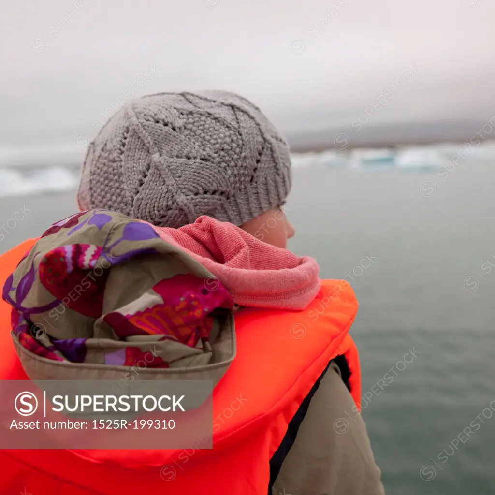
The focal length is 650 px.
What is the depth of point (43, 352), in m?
0.521
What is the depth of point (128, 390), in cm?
51.8
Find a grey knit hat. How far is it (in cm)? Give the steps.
Location: (187, 160)
Edge pixels: (83, 166), (289, 157)
Apparent span = sqrt((289 - 83)^2 + (166 - 157)^2) = 206 px
True span ≈ 22.0 cm
Distance from the camera = focal length * true span / apparent span = 650 * 22.0 / 206 = 69.4 cm
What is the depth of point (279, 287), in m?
0.625
